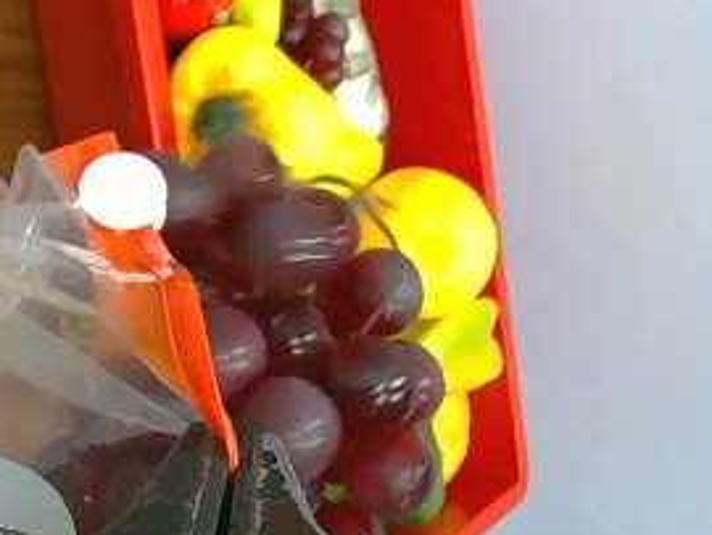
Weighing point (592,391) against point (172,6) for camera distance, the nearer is point (172,6).
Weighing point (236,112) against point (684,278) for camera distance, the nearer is point (236,112).
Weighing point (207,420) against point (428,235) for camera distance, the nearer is point (207,420).
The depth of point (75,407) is 15.8 cm.
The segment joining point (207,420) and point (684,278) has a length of 57.1 cm.
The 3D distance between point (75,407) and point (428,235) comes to 36.3 cm.
